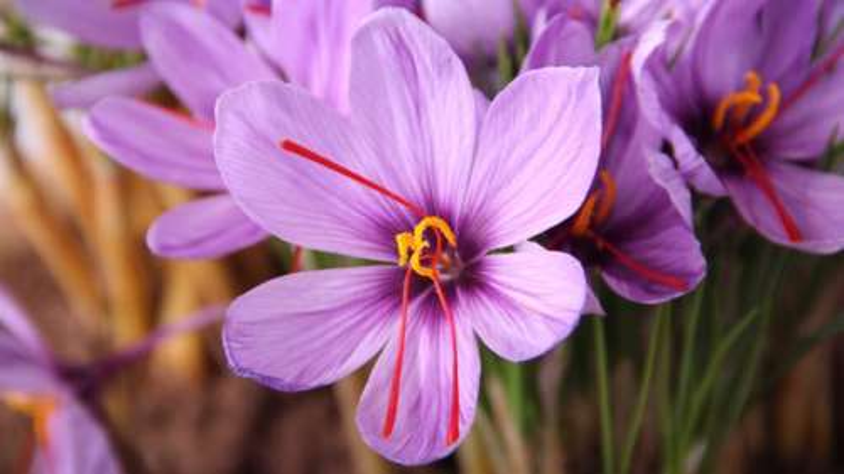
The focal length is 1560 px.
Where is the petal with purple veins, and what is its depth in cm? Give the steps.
Position in the image: (313, 326)
Endpoints: (227, 355), (400, 290)
Span in the image = √((400 − 227)² + (355 − 290)²) = 185 px
True span ≈ 2.3 cm
Distance from the camera = focal length × true span / span in the image = 1560 × 2.3 / 185 = 19.4 cm
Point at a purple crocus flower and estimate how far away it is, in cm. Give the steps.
Position in the image: (407, 228)
Endpoints: (363, 437), (454, 56)
Span in the image = √((454 − 363)² + (437 − 56)²) = 392 px
True span ≈ 4.8 cm
Distance from the camera = focal length × true span / span in the image = 1560 × 4.8 / 392 = 19.1 cm
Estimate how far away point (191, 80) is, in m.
0.22
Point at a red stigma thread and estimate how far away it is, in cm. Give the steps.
Position in the image: (454, 365)
Endpoints: (438, 235), (456, 441)
Span in the image = √((456 − 438)² + (441 − 235)²) = 207 px
True span ≈ 2.5 cm
Distance from the camera = focal length × true span / span in the image = 1560 × 2.5 / 207 = 18.8 cm
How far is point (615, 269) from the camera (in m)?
0.20
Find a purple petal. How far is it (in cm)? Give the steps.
Position in the image: (414, 108)
Endpoints: (384, 10), (448, 216)
Span in the image = √((448 − 384)² + (216 − 10)²) = 216 px
True span ≈ 2.6 cm
Distance from the camera = focal length × true span / span in the image = 1560 × 2.6 / 216 = 18.8 cm
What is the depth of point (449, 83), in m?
0.19
